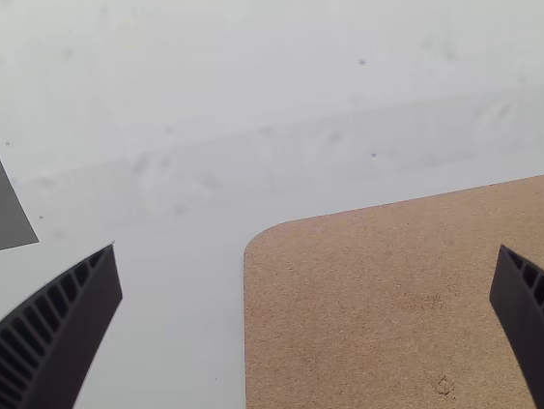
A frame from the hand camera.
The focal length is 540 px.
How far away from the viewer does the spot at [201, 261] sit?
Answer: Around 0.430m.
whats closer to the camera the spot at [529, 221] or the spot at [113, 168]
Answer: The spot at [529, 221].
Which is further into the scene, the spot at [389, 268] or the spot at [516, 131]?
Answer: The spot at [516, 131].
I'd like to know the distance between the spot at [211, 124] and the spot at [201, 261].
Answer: Around 0.350m.
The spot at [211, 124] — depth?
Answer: Around 0.741m.
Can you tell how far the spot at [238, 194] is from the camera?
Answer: Around 0.807m.
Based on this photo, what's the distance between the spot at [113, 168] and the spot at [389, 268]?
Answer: Around 0.524m.
